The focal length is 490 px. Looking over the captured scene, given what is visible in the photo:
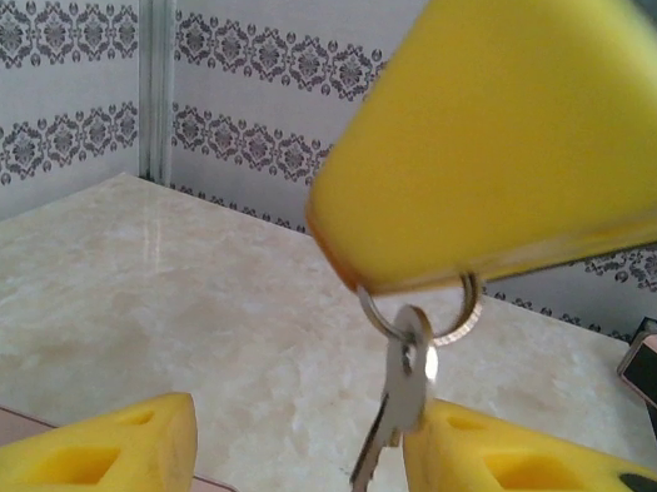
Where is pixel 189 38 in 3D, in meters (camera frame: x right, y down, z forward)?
(-0.203, -0.304, 0.702)

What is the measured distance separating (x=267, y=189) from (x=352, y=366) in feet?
1.232

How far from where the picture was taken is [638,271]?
0.605m

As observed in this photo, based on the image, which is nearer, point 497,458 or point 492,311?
point 497,458

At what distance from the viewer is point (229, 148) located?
747 millimetres

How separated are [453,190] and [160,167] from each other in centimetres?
79.9

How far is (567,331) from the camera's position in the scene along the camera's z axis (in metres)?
0.567

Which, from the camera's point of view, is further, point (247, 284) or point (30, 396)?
point (247, 284)

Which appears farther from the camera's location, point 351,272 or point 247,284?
point 247,284

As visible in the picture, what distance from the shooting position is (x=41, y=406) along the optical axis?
0.346m

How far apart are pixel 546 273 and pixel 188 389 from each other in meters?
0.471

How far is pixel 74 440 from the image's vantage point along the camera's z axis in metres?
0.070

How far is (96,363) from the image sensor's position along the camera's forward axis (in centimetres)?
39.4

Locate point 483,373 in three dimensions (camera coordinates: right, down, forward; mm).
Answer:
(146, 121, 475)

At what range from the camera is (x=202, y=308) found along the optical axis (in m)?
0.485

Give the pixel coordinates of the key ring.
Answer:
(468, 311)

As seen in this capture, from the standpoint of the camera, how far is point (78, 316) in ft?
1.438

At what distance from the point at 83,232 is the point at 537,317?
54.1cm
